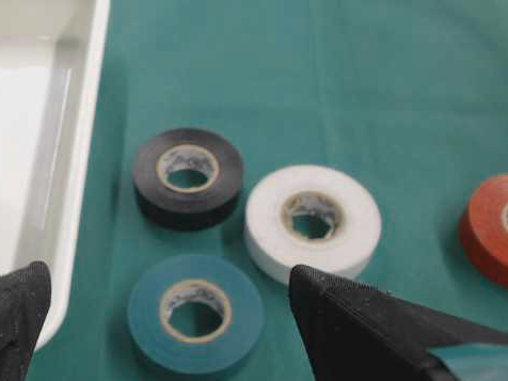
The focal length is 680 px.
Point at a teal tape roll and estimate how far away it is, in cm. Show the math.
Position in the image: (188, 278)
Edge pixels: (128, 316), (263, 316)
Apparent span = 263 − 128 = 135 px
Physical span ≈ 6.9 cm
Depth = focal length × physical span / apparent span = 680 × 6.9 / 135 = 34.8 cm
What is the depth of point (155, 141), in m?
0.420
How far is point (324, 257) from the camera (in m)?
0.371
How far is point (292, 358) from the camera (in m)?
0.358
